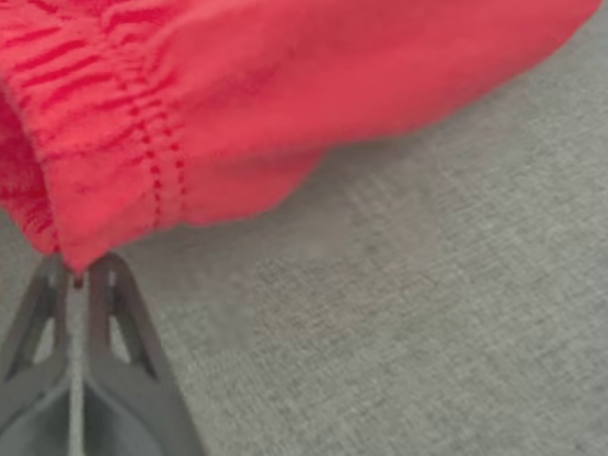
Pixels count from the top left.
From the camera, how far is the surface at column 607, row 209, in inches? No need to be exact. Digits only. 8
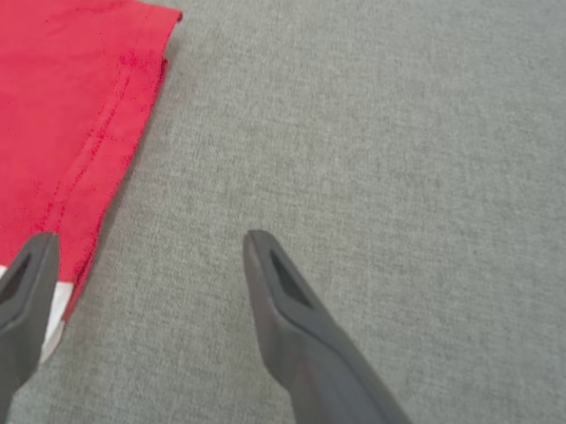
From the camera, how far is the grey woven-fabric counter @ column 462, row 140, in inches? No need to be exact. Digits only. 8
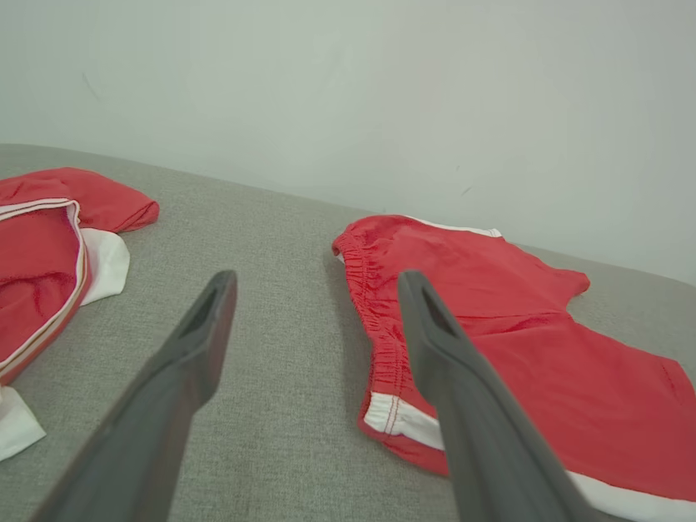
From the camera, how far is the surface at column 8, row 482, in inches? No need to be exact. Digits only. 6
